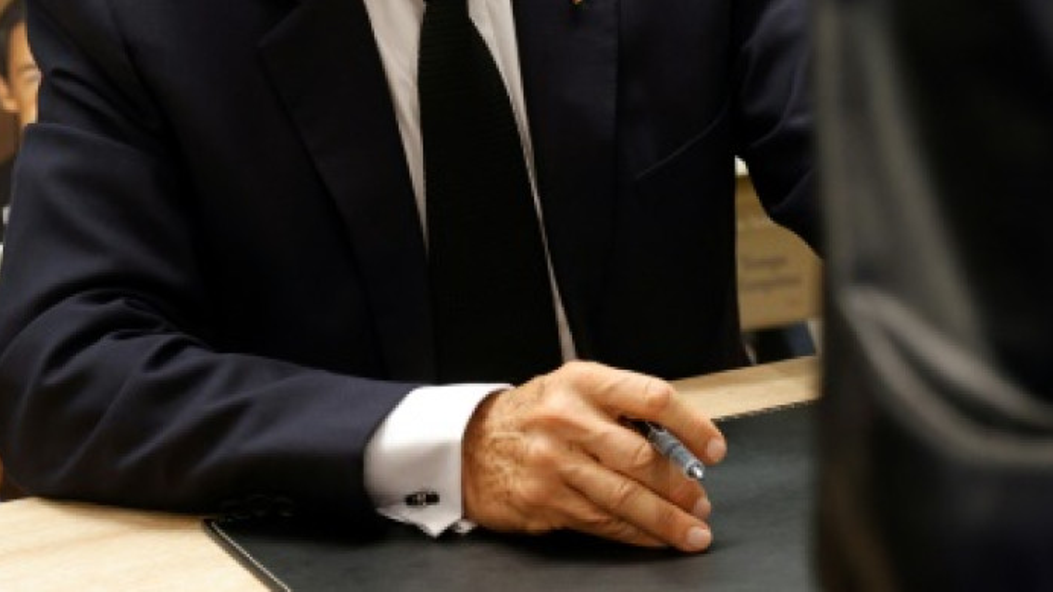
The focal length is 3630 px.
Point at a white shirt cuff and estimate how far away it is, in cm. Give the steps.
Location: (423, 457)
Edges: (407, 524), (442, 387)
Size in pixels = √((442 - 407)² + (524 - 387)²) = 141 px
Actual size ≈ 7.5 cm
Distance from the camera = focal length · actual size / size in pixels = 3630 · 7.5 / 141 = 193.1 cm
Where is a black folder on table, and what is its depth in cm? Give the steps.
Location: (572, 559)
Edges: (253, 571), (810, 509)
Size in pixels = √((810 - 253)² + (571 - 509)²) = 560 px
Actual size ≈ 28.9 cm
Distance from the camera = focal length · actual size / size in pixels = 3630 · 28.9 / 560 = 187.3 cm
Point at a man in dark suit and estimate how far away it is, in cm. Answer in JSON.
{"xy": [317, 67], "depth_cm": 223.3}
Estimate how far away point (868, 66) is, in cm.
125.4
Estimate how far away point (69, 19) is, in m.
2.225
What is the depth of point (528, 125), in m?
2.282
